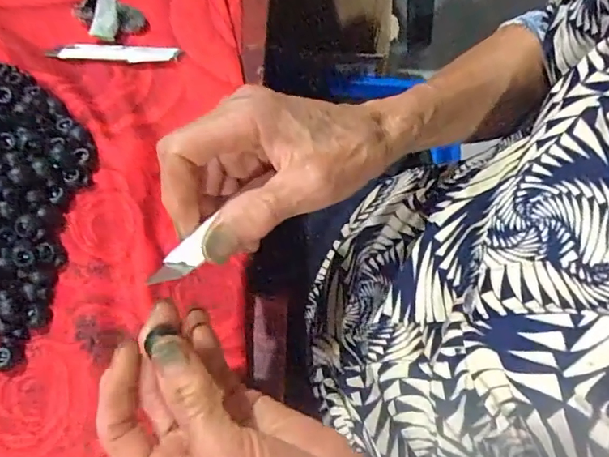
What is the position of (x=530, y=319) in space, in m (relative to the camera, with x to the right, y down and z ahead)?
(0.094, 0.038, 0.201)

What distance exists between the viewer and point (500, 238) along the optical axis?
222 mm

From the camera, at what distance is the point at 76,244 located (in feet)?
1.037

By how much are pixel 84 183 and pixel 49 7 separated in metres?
0.174

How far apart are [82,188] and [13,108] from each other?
0.076 m

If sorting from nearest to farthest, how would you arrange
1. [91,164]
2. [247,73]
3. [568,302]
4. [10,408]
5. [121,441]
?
[568,302] → [121,441] → [10,408] → [91,164] → [247,73]

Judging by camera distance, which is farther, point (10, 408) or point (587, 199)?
point (10, 408)

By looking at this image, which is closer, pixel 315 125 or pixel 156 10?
pixel 315 125

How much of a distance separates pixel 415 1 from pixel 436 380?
92.8 cm

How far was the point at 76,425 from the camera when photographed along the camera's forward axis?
27.7cm

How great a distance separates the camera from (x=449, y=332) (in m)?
0.237

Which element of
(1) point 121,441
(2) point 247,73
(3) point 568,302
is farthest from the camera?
(2) point 247,73

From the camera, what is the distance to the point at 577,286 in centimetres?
20.1

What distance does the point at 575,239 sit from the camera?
0.688ft

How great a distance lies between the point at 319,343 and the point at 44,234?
200 millimetres

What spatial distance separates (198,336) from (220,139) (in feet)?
0.296

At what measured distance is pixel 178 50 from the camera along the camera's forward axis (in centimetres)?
38.7

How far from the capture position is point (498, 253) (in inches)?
8.62

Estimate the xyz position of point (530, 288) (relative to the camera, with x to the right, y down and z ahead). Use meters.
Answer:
(0.095, 0.025, 0.204)

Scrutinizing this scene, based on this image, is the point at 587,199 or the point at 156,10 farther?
the point at 156,10

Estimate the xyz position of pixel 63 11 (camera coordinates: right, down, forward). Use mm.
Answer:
(-197, -177, 395)

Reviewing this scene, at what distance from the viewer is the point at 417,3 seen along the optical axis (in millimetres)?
986

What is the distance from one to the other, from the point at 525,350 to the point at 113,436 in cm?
18.6
